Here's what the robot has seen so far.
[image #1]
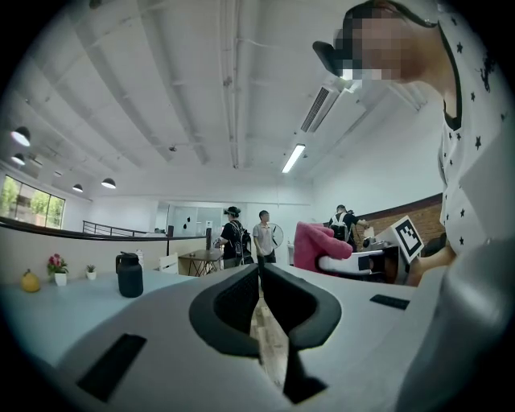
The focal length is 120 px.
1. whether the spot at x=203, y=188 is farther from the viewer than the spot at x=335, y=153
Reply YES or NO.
YES.
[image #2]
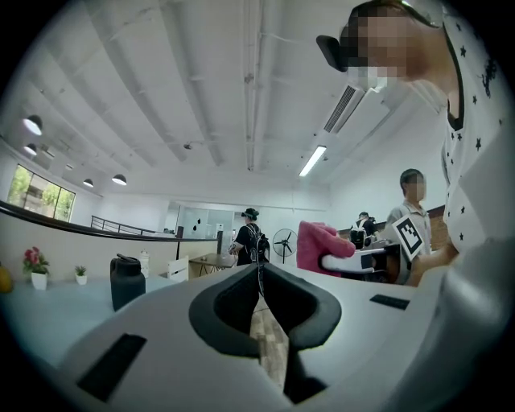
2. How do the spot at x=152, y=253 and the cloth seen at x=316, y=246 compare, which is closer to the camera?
The cloth seen at x=316, y=246.
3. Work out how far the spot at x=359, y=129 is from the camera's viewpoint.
1.93 meters.
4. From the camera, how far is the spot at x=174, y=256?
1.11 meters.
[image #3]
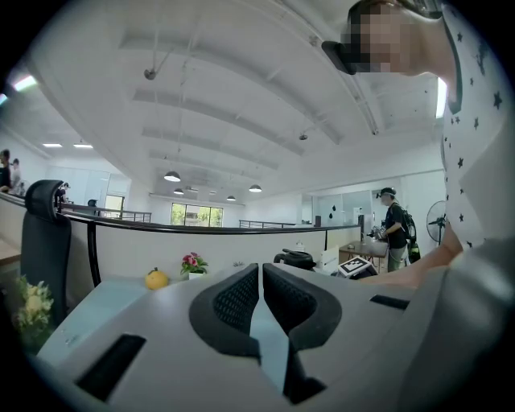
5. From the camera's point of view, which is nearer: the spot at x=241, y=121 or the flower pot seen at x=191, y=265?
The flower pot seen at x=191, y=265.
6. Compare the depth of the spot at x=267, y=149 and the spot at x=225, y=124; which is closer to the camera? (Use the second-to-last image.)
The spot at x=225, y=124.
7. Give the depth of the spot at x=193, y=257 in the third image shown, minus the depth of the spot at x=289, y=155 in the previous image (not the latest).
-2.86 meters.
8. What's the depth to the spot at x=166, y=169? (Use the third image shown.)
4.77 meters.
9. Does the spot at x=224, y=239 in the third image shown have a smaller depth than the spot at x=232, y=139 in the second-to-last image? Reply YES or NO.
YES.
